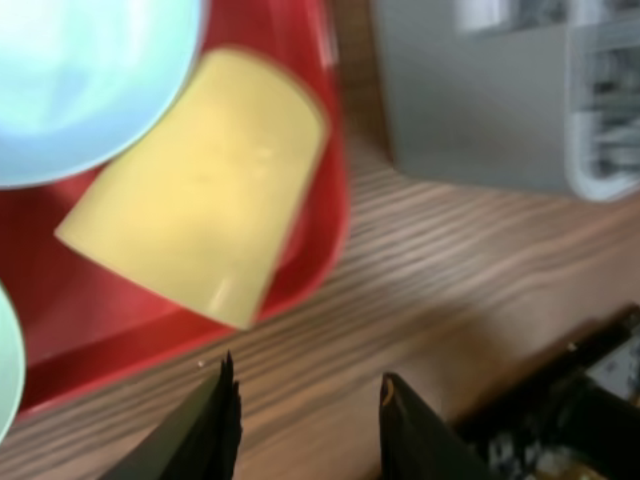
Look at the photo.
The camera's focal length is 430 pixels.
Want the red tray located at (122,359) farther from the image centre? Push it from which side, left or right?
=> right
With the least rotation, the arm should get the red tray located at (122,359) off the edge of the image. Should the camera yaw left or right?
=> right
